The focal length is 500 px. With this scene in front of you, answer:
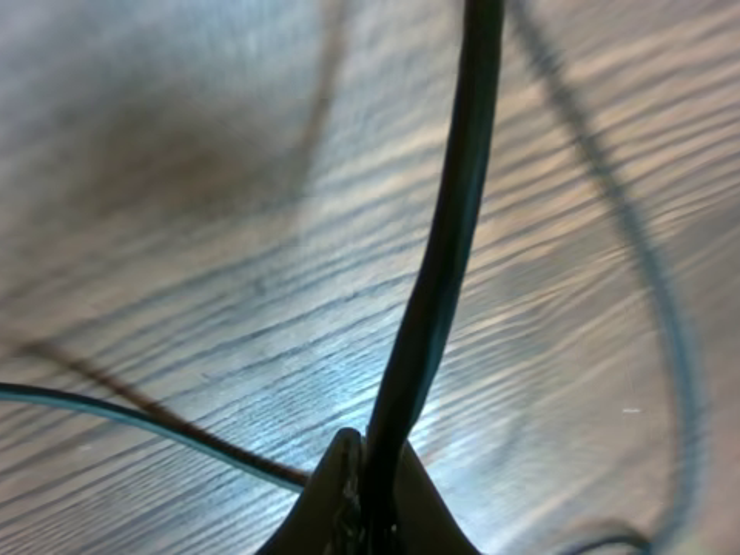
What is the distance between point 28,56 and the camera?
0.381 feet

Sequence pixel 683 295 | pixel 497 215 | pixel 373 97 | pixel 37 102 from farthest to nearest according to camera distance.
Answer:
1. pixel 683 295
2. pixel 497 215
3. pixel 373 97
4. pixel 37 102

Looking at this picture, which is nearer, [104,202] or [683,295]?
[104,202]

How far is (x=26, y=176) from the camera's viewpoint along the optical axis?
0.123 m

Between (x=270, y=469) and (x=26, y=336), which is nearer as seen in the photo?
(x=26, y=336)

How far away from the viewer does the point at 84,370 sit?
0.463 feet

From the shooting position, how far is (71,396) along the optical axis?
0.465ft

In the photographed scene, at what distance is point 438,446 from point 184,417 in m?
0.090

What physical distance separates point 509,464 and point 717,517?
0.142 meters

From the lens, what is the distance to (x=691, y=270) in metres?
0.193

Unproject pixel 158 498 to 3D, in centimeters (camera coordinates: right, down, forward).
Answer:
(-6.7, 7.0, 15.9)

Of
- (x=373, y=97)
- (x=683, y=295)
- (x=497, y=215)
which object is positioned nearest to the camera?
(x=373, y=97)

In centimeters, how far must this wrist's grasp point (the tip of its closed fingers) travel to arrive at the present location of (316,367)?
6.8

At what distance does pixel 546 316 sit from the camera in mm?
180

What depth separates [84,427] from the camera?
14.6 centimetres

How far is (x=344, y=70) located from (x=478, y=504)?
0.169 m

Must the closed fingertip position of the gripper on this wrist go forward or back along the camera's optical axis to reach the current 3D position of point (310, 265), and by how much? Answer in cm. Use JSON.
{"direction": "forward", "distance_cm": 5.5}

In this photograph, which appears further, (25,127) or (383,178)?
(383,178)

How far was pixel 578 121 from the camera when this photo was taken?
0.160m

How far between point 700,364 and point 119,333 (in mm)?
225

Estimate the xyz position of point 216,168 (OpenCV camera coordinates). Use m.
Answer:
(-0.041, -0.029, 0.135)

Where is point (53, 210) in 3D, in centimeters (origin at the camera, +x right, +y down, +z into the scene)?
(-8.0, -1.7, 12.7)

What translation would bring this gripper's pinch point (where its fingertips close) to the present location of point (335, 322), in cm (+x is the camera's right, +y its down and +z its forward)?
(-1.2, -2.0, 6.3)

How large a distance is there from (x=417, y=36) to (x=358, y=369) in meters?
0.102

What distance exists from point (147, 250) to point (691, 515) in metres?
0.275

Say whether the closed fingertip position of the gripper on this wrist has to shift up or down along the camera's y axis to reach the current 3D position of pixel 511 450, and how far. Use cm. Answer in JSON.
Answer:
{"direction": "down", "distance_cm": 3.4}

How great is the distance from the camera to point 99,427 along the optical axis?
147 mm
